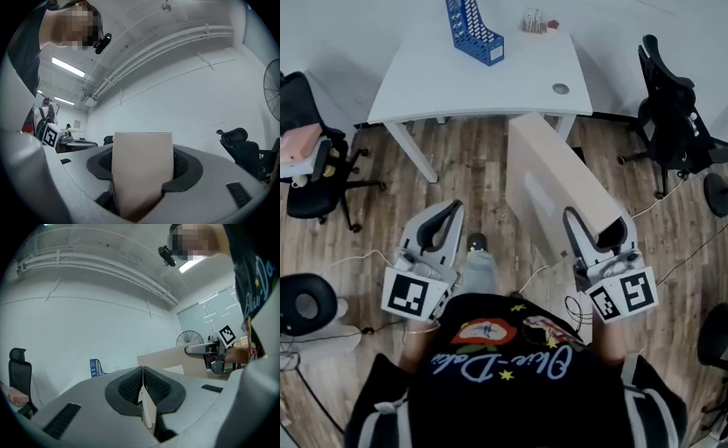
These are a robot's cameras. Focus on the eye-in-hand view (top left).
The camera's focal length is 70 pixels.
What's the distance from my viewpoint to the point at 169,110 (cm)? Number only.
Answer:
110.6
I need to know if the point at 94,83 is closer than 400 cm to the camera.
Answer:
Yes.
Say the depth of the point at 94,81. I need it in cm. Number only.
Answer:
243.3
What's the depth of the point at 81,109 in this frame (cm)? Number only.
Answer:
375.4
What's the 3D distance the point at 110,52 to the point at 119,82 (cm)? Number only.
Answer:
112.6
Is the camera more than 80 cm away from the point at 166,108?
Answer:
Yes.
